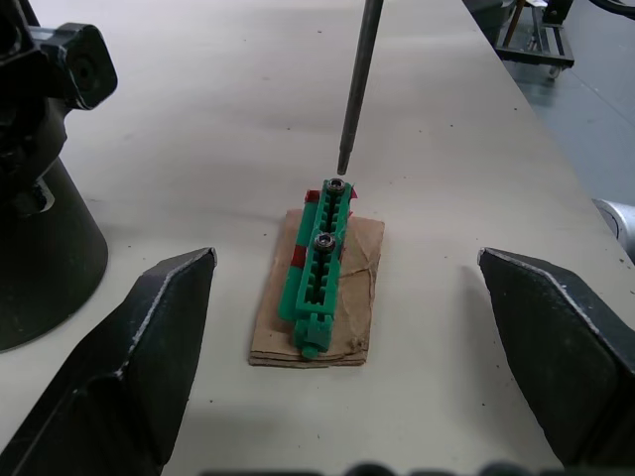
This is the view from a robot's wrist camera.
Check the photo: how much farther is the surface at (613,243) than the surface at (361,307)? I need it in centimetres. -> 2.0 cm
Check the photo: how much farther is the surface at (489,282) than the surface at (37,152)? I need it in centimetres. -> 2.3 cm
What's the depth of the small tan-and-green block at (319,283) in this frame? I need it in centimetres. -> 9.4 cm
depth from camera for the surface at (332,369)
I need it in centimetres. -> 9.0 cm
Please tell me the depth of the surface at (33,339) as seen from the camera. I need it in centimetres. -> 9.5 cm
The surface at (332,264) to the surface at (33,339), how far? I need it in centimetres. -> 7.4 cm
